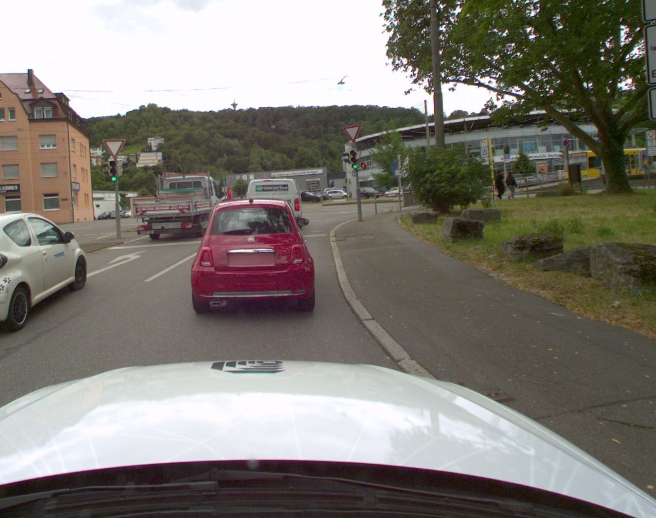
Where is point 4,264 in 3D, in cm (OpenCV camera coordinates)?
(-378, 11, 452)

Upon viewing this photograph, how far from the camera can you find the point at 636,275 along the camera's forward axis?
5.82 m

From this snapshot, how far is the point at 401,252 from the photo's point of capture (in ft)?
32.1

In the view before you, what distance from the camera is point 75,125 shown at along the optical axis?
153ft

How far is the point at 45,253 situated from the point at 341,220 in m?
15.5

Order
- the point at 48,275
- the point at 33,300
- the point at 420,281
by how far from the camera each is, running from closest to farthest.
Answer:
the point at 33,300 < the point at 48,275 < the point at 420,281

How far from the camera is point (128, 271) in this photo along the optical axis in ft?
28.8

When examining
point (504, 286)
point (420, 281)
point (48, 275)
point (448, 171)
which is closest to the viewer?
point (48, 275)

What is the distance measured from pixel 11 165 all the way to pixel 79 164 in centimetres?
858

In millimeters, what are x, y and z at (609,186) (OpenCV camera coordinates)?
(12729, -3529, 23058)

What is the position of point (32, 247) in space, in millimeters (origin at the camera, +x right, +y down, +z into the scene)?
(-4057, -107, 5364)

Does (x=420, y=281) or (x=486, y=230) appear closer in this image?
(x=420, y=281)

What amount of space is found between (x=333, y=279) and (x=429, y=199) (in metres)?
10.8

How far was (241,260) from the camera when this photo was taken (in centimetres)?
520

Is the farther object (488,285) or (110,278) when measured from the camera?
(110,278)

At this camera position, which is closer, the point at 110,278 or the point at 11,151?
the point at 110,278

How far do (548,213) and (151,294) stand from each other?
13.9 m

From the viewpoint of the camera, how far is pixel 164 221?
46.2 ft

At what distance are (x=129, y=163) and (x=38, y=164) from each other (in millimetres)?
36772

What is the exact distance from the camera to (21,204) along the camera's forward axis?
42.2 metres

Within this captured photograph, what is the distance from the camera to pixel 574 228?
37.2 feet

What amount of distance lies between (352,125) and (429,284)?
503 inches

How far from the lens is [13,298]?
15.4 ft
